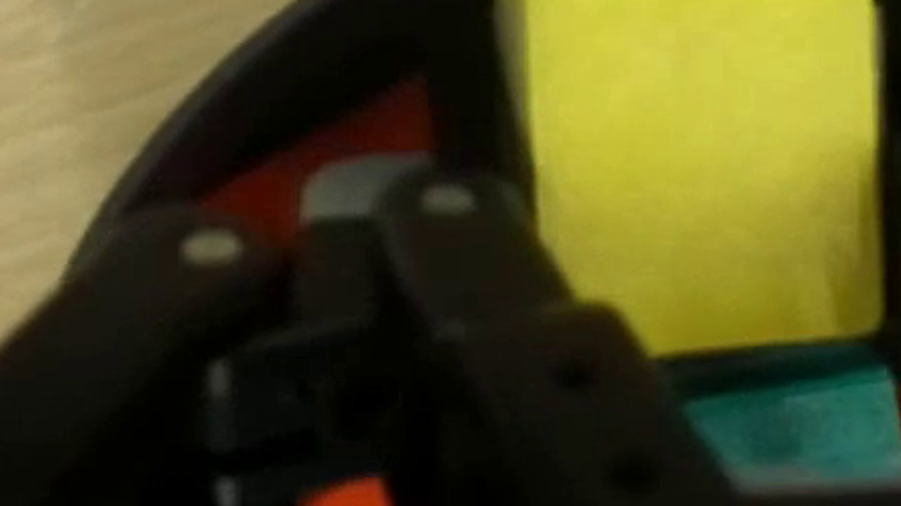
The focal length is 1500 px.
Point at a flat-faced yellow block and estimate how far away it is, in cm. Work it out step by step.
Pixel: (705, 130)
Endpoints: (522, 137), (880, 123)
Size in pixels = √((880 − 522)² + (137 − 123)²) = 358 px
Physical size ≈ 3.6 cm
Depth = focal length × physical size ÷ size in pixels = 1500 × 3.6 ÷ 358 = 15.1 cm
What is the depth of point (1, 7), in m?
0.21
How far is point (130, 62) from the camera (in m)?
0.21
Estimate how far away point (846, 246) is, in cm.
14.8
